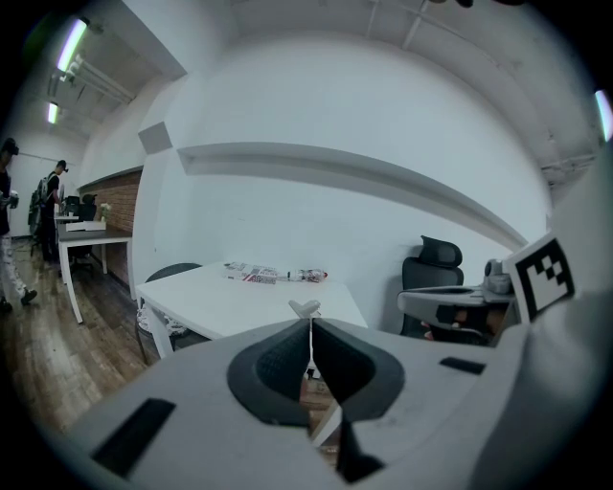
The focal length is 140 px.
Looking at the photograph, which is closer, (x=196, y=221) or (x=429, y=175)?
(x=429, y=175)

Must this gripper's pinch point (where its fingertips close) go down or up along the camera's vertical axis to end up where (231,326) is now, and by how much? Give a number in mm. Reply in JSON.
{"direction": "down", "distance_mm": 164}

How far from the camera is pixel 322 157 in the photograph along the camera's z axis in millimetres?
781

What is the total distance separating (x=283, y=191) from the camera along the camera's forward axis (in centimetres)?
86.6

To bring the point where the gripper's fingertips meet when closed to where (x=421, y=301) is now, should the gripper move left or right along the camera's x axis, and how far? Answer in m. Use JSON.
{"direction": "right", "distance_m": 0.120}

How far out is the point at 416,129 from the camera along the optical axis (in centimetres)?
62.4

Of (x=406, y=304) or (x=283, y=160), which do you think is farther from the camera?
(x=283, y=160)

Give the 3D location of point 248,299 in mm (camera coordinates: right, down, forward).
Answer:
(-219, 201, 493)

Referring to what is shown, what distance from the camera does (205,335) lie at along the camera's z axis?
0.290 meters

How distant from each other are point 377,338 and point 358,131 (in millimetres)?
929

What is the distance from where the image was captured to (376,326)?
883 millimetres

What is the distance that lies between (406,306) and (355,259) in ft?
2.404

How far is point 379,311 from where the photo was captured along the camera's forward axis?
34.44 inches

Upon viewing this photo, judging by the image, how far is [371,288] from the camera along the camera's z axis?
2.851ft

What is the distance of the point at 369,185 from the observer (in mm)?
826

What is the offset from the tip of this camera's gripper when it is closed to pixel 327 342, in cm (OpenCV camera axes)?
(0.4, 1.0, -2.7)

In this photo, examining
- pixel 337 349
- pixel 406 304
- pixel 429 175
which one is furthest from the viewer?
pixel 429 175

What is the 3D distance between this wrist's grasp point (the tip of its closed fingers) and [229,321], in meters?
0.364

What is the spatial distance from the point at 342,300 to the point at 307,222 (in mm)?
483

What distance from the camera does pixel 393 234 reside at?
32.92 inches

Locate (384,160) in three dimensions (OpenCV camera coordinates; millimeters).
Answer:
(411, -454, 659)

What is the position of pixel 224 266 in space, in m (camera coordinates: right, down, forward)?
(-0.495, 0.130, 0.786)

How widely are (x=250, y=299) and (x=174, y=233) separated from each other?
0.955 metres

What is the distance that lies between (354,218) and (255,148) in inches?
29.83

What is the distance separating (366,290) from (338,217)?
1.634 ft

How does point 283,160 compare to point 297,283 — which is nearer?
point 297,283

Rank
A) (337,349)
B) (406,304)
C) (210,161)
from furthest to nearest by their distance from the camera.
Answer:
(210,161), (406,304), (337,349)
